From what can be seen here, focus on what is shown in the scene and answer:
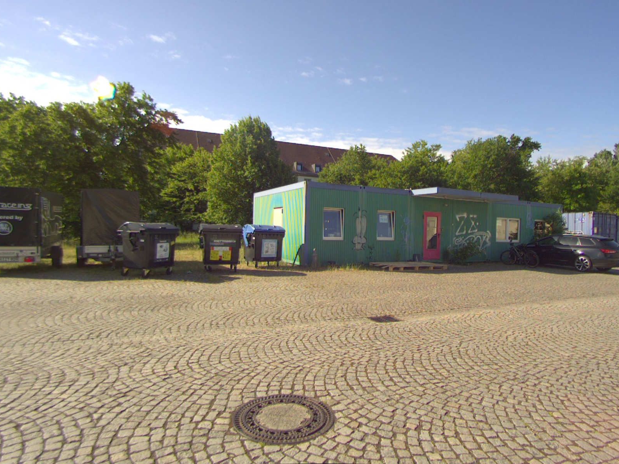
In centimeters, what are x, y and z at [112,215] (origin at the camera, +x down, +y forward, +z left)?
(-48, 1204, 608)

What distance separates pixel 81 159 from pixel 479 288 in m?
29.4

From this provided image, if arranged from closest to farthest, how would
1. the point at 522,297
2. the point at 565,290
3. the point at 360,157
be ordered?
the point at 522,297 < the point at 565,290 < the point at 360,157

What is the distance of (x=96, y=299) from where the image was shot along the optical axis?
7.07 metres

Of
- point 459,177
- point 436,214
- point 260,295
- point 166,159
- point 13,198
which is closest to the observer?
point 260,295

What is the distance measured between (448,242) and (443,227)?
740 millimetres

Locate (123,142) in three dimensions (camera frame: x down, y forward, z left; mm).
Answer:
(-7675, 34643, 16485)

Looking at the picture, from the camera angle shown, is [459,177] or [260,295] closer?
[260,295]

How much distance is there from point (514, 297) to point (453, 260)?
7.97m

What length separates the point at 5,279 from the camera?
345 inches

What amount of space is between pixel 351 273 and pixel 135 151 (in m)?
27.9

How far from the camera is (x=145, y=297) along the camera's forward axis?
7278 millimetres

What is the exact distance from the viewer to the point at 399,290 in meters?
8.83

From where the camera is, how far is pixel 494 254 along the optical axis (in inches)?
726

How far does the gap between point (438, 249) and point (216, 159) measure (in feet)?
91.9

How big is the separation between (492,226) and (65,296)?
17.5 meters

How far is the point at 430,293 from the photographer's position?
28.0 feet

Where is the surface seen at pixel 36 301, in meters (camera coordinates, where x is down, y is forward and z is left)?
(1.15, 6.69, 4.65)

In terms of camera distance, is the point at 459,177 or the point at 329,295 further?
the point at 459,177

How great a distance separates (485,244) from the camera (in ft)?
59.4

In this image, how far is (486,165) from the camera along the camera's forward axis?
4555 cm

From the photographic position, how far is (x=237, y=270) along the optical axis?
1133 centimetres

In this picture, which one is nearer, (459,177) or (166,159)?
(459,177)
